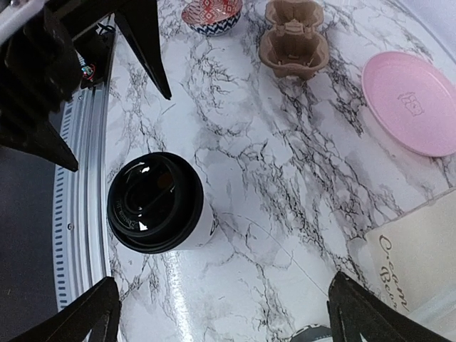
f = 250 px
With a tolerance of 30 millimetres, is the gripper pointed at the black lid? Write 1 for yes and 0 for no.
0
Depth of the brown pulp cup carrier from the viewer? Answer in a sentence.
The distance between the lens and the brown pulp cup carrier is 367 millimetres.
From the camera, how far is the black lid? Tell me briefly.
The black lid is at a depth of 192 millimetres.
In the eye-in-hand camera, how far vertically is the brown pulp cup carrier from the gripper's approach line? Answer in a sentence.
The end-effector-frame vertical offset from the gripper line to the brown pulp cup carrier comes out to 108 millimetres up.
